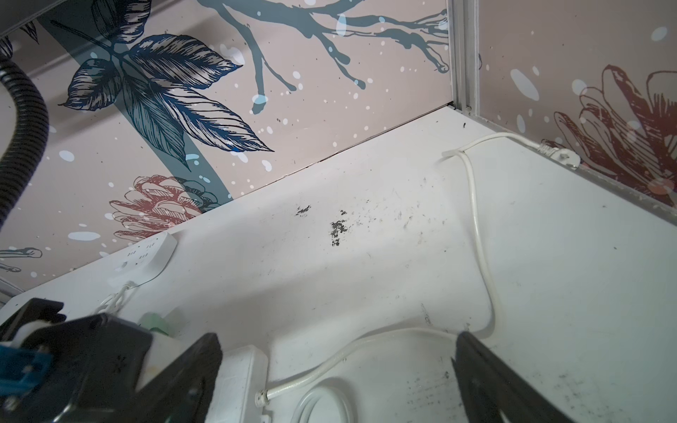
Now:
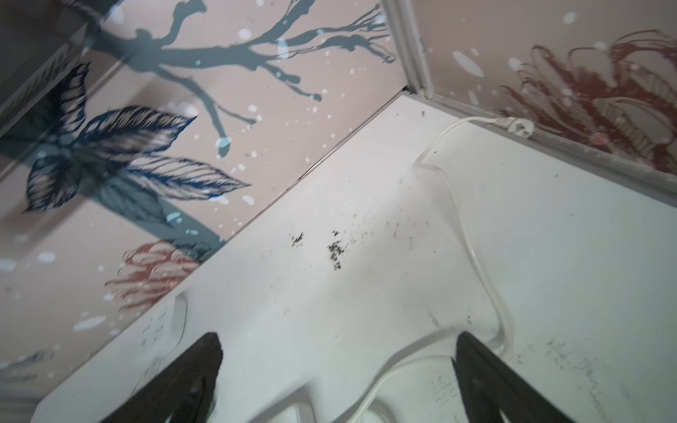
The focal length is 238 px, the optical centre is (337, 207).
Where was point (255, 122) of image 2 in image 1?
[295, 89]
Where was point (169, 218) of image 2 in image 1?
[188, 157]
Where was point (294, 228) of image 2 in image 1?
[302, 200]
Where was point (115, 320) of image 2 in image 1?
[107, 242]
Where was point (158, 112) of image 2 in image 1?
[208, 50]
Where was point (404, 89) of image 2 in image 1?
[449, 104]
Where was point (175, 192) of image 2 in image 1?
[201, 133]
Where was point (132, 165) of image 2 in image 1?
[170, 93]
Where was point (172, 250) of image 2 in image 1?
[181, 190]
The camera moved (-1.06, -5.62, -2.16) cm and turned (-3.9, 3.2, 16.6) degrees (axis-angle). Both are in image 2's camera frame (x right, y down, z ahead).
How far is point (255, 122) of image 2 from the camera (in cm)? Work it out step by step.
Match in image 1: (295, 89)
Lens distortion: small, but non-square pixels can throw off triangulation
Depth ~ 48.1 cm
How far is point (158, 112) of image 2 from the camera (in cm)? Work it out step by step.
Match in image 1: (208, 50)
Lens distortion: small, but non-square pixels can throw off triangulation
Depth ~ 41.9 cm
